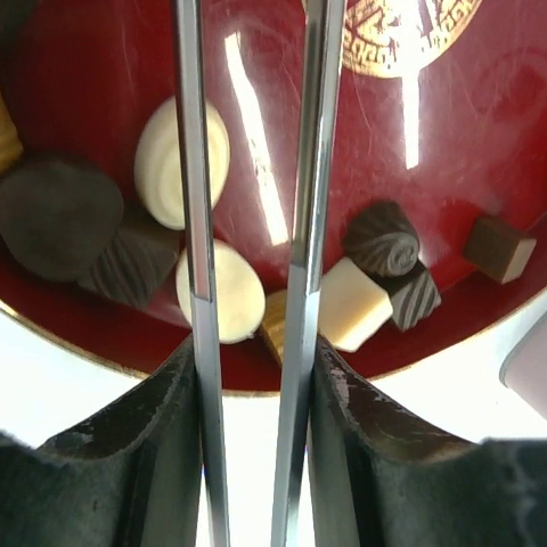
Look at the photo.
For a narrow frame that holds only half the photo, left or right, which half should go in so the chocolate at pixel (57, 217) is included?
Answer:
Left.
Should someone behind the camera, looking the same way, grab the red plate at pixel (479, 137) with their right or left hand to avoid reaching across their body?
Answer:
Right.
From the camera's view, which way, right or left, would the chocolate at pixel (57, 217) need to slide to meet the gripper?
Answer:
Right.
